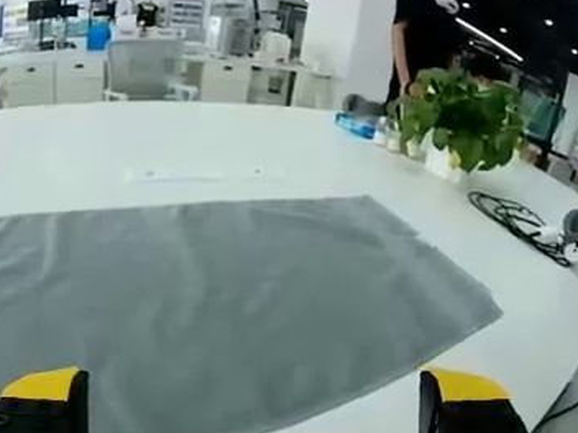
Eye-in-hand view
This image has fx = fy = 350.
> Find out if the point at (x=340, y=2) is farther than 100 cm from the camera
Yes
> Which is the more faraway one, the white table at (x=84, y=154) or the potted green plant at (x=465, y=123)?
potted green plant
> What depth would a depth sensor at the camera report for the grey towel at (x=174, y=310), in cm? Leave out the unit.
31.2
